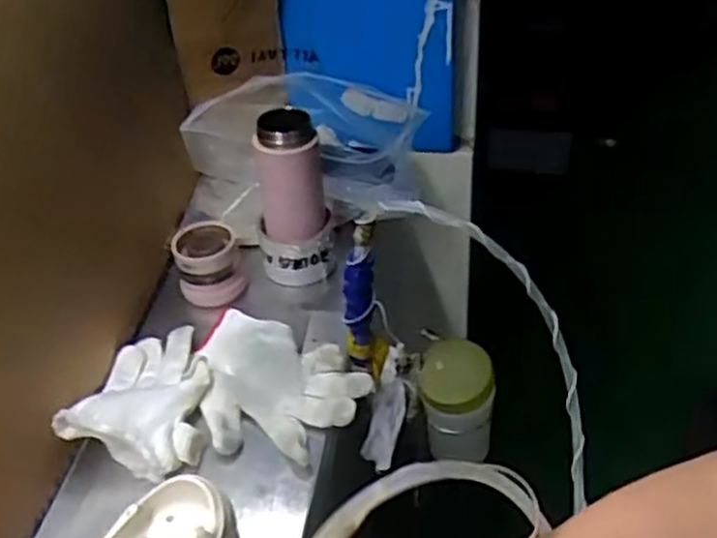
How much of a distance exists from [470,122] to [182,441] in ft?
2.067

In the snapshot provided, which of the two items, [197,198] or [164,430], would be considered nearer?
[164,430]

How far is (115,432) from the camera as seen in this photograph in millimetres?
627

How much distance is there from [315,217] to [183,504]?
1.075 ft

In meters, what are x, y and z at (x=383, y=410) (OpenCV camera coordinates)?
(0.025, 0.140, 0.749)

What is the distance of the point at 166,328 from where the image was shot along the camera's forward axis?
777 millimetres

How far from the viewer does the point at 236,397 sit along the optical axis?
2.256 feet

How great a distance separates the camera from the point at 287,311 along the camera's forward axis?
846 millimetres

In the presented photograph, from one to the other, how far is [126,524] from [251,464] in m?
0.117

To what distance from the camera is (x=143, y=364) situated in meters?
0.739

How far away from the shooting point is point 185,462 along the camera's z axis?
2.111 feet

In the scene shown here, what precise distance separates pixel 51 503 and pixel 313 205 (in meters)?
0.368

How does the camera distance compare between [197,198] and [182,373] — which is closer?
[182,373]

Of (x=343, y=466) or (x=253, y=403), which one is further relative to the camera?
(x=343, y=466)

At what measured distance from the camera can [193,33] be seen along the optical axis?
85.6 cm

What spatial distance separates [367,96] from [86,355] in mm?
401

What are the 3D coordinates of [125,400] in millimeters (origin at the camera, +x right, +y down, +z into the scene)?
(-202, 113, 664)

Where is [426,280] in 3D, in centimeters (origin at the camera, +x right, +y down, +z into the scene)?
(10.2, 1.7, 113.7)

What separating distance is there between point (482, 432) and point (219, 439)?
0.276 metres

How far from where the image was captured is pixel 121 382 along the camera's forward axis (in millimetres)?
709

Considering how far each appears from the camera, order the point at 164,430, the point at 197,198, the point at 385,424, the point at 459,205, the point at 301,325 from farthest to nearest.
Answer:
1. the point at 459,205
2. the point at 197,198
3. the point at 301,325
4. the point at 385,424
5. the point at 164,430

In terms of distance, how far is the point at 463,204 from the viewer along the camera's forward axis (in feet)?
3.569

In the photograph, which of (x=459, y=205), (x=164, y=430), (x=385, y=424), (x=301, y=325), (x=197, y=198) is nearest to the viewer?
(x=164, y=430)
